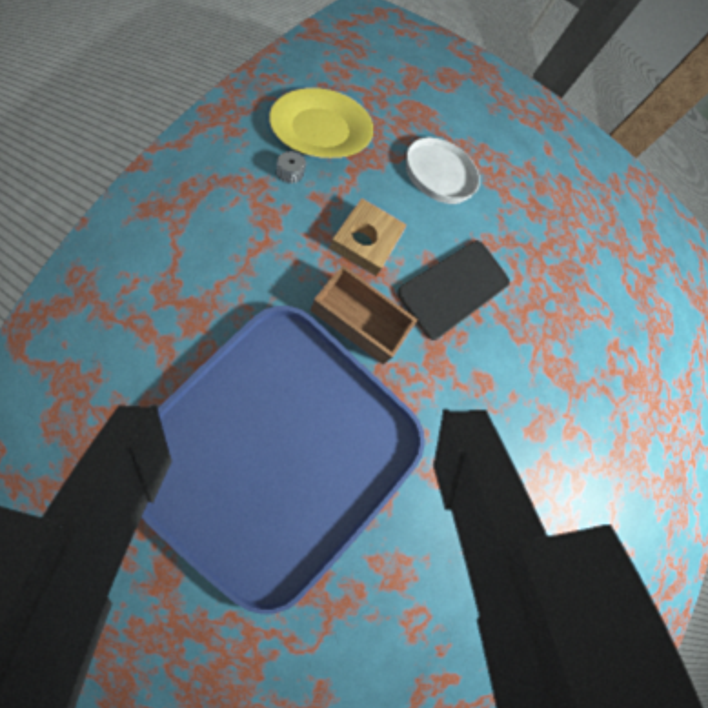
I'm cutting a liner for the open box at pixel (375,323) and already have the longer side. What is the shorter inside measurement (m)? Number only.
0.045
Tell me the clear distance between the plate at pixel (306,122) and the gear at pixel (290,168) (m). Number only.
0.008
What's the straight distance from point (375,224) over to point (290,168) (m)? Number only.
0.126
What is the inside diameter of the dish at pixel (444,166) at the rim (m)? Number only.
0.110
